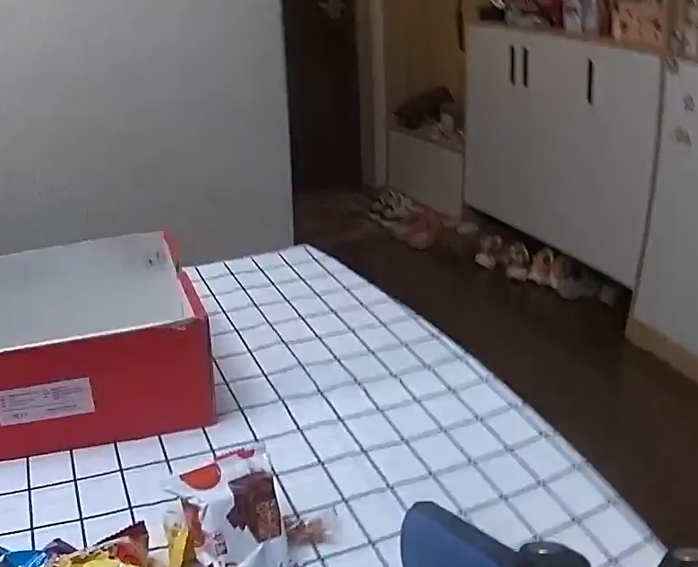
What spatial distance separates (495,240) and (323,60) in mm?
1254

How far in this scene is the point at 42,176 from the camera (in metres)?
1.300

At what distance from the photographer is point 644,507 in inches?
57.82

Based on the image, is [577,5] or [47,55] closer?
[47,55]

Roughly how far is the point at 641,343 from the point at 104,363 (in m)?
2.069

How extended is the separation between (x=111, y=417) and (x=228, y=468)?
0.150 metres

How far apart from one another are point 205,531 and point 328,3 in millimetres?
3130

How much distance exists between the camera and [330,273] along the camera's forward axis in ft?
2.729

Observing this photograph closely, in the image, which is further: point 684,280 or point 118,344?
point 684,280

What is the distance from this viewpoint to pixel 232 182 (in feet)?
5.031

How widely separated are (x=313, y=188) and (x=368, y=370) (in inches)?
112.44

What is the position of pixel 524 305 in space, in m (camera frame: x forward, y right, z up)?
(2.447, 0.663, -0.072)

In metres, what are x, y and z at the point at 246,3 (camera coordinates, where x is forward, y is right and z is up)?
(1.390, -0.199, 0.630)

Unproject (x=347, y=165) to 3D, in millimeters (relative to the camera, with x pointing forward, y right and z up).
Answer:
(3471, 3, 617)

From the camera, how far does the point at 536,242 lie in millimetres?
2682

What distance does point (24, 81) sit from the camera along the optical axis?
1.209 m

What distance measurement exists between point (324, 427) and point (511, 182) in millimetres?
2237

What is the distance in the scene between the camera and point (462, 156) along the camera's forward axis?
112.32 inches

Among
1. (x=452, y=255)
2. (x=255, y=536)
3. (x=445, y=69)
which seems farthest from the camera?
(x=445, y=69)

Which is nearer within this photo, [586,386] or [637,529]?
[637,529]

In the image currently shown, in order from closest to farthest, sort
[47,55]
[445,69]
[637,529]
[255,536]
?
[255,536]
[637,529]
[47,55]
[445,69]

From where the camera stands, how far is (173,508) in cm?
44.9

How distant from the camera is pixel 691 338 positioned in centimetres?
195.3
